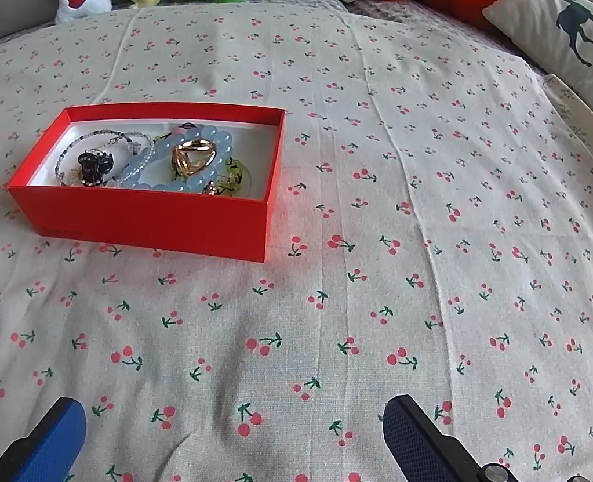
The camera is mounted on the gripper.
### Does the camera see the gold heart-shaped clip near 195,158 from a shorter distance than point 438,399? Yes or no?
no

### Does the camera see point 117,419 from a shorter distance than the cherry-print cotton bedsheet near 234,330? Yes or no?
yes

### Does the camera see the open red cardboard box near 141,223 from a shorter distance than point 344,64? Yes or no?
yes

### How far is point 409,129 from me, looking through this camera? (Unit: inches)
approx. 13.4 in

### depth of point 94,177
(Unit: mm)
approx. 207 mm

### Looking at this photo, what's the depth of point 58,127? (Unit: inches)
approx. 8.9 in

